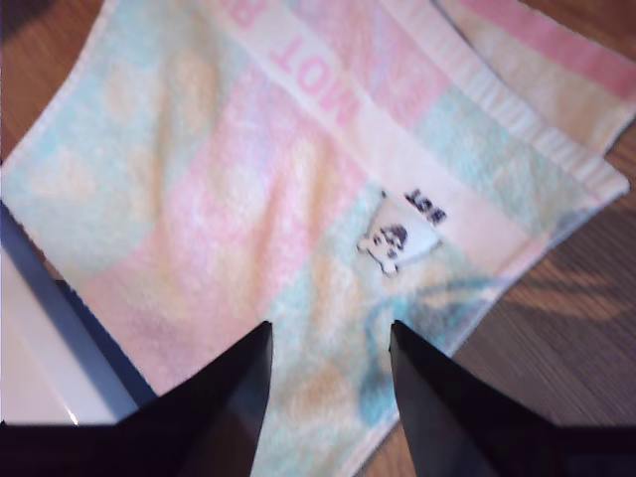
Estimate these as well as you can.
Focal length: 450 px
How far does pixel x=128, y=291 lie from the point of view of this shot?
25.1 centimetres
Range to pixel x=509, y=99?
19.6 centimetres
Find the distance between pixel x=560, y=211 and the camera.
19.0 centimetres
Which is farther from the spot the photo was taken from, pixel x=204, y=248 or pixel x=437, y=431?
Pixel x=204, y=248
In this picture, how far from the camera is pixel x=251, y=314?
23.0 centimetres
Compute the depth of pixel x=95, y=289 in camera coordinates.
25.7 centimetres
